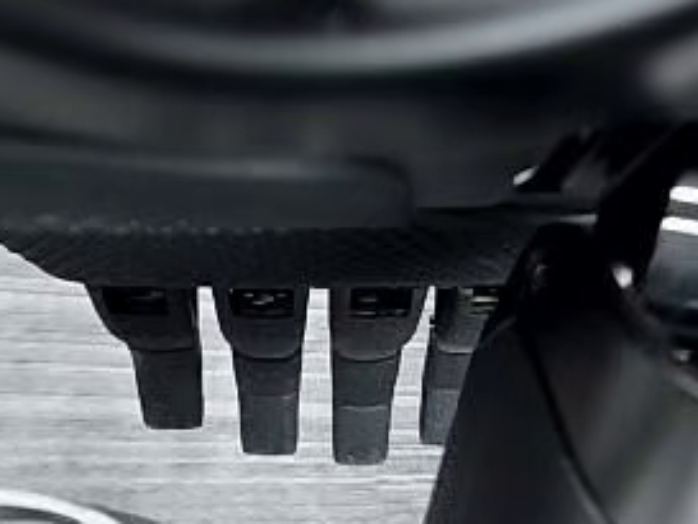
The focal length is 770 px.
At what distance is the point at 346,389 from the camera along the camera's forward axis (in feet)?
0.563

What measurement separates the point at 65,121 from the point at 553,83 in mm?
33

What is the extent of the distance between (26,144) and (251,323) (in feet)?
0.276

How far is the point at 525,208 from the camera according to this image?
0.075 meters

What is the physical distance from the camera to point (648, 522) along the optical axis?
0.055 meters

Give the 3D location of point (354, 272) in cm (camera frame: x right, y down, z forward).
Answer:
(0.1, 0.2, 9.7)

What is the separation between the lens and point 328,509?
546mm

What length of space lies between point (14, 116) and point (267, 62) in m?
0.019

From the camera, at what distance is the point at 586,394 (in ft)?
0.192

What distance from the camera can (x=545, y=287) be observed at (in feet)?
0.216

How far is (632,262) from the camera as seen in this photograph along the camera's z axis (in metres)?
0.063

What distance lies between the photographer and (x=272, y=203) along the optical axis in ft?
0.217

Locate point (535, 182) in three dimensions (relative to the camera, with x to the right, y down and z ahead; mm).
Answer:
(15, -6, 65)

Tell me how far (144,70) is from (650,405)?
0.136 ft

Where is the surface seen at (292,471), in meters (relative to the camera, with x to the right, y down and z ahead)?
(-0.041, 0.152, 0.547)

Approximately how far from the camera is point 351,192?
0.064 m

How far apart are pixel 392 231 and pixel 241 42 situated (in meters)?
0.036

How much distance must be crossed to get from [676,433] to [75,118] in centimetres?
4.7
